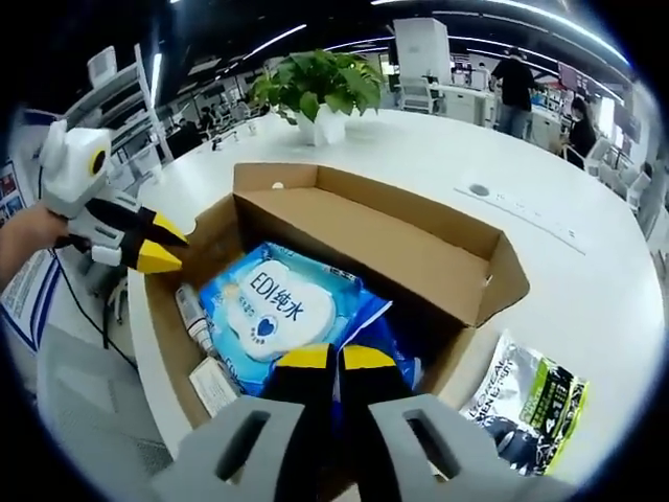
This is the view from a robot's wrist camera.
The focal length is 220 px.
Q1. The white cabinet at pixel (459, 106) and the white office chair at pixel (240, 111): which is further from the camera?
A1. The white office chair

